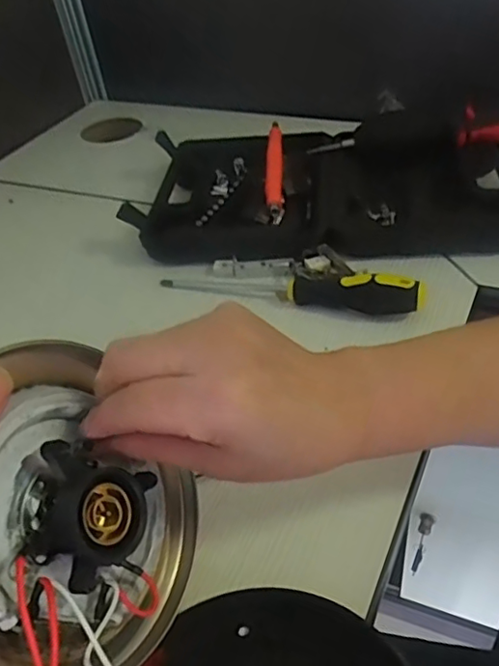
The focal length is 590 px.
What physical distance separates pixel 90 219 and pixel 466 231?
1.203 ft

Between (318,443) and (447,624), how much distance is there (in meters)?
0.861

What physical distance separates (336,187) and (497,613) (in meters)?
0.701

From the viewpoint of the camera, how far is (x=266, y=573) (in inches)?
12.09

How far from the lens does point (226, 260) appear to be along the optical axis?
0.536 metres

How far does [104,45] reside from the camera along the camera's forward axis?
2.934 ft

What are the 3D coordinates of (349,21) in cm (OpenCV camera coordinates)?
(11.6, -34.0, 70.7)

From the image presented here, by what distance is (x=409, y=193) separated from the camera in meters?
0.568

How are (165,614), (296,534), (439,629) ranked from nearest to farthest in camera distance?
(165,614), (296,534), (439,629)

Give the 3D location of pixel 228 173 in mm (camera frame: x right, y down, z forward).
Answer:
(-20, -164, 659)

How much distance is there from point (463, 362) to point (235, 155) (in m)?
0.437

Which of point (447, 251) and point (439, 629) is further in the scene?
point (439, 629)

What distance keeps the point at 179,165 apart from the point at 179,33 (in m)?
0.253

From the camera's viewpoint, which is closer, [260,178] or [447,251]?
[447,251]

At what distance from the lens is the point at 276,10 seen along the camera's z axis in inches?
29.47

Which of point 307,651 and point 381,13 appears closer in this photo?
point 307,651

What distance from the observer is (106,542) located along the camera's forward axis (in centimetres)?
22.8

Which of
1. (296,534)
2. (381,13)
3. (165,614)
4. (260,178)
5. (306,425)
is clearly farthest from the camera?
(381,13)

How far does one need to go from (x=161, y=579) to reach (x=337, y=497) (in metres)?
0.111

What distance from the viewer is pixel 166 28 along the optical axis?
2.742ft

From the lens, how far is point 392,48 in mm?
716

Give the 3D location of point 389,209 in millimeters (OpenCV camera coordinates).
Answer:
(133, -111, 563)

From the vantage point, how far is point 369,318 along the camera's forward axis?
459 millimetres
